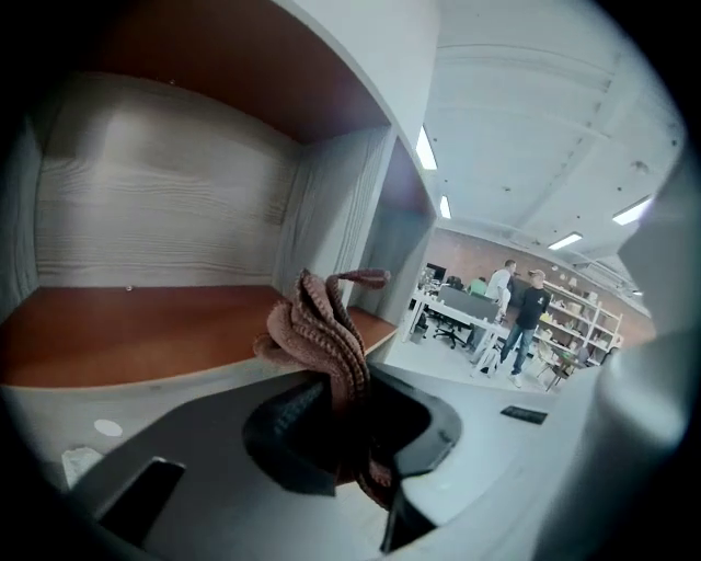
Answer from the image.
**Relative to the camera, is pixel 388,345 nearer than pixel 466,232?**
Yes.

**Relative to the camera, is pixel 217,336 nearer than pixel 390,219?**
Yes.

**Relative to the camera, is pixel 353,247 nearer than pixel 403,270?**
Yes.

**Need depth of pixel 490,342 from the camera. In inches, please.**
Looks like 70.1 inches.

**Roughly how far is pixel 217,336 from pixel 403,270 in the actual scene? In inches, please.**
Around 14.2 inches, point to point.

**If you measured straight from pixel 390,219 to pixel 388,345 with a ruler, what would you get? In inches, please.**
Somewhere around 12.6 inches.

